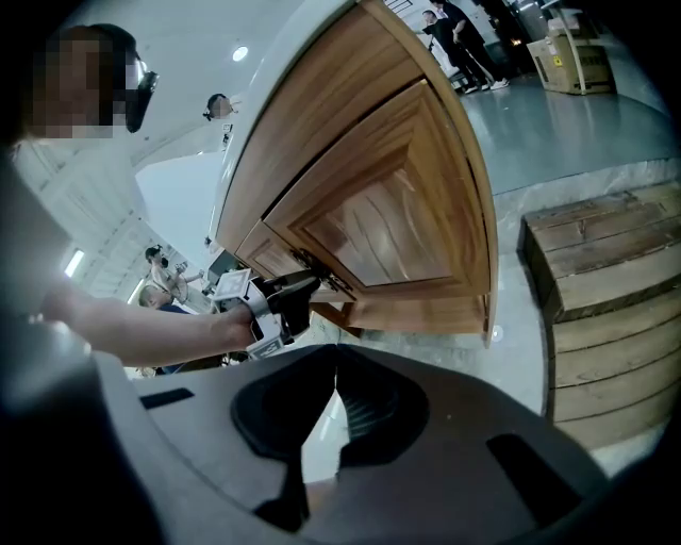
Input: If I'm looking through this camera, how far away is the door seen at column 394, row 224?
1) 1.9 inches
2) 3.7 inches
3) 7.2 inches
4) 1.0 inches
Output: 3)
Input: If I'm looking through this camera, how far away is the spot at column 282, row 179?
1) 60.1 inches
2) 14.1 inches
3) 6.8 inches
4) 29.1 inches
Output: 3)
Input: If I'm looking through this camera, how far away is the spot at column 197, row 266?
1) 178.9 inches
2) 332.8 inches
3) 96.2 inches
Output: 3)
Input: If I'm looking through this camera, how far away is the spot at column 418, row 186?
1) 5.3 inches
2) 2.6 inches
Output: 1)
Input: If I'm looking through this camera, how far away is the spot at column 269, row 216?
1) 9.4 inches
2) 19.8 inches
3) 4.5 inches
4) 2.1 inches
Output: 1)
